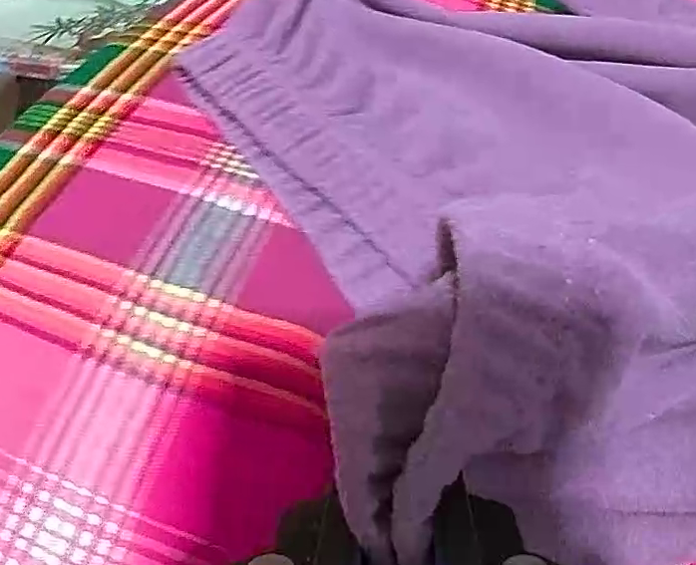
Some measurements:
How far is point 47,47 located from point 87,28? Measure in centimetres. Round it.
~4 cm
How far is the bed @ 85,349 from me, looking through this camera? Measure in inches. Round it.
Estimated at 6 in.
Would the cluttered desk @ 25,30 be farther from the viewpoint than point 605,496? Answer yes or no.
Yes.
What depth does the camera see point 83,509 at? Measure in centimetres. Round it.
I'd estimate 12 cm.
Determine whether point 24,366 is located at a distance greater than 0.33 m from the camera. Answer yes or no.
No.
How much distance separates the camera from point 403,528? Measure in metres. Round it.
0.09 m, roughly.
